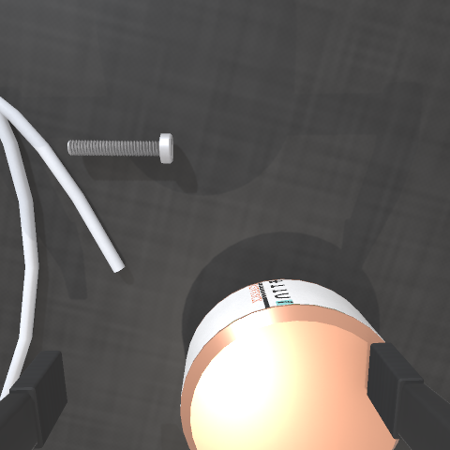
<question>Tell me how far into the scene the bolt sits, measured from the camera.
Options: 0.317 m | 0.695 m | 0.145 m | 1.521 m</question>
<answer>0.145 m</answer>
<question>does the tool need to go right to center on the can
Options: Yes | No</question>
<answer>Yes</answer>
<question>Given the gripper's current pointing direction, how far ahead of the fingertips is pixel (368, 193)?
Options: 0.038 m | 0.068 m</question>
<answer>0.038 m</answer>
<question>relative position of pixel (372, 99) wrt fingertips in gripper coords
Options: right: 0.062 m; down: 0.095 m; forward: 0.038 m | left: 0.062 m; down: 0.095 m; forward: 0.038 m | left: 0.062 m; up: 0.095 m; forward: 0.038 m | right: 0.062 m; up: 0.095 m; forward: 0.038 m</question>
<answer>right: 0.062 m; up: 0.095 m; forward: 0.038 m</answer>
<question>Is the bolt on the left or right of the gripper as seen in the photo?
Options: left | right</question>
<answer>left</answer>
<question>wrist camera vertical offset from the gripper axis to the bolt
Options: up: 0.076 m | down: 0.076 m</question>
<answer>up: 0.076 m</answer>
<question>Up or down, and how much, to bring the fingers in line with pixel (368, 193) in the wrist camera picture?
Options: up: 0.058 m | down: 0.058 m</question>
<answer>up: 0.058 m</answer>
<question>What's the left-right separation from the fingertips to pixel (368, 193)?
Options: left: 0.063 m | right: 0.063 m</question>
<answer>right: 0.063 m</answer>
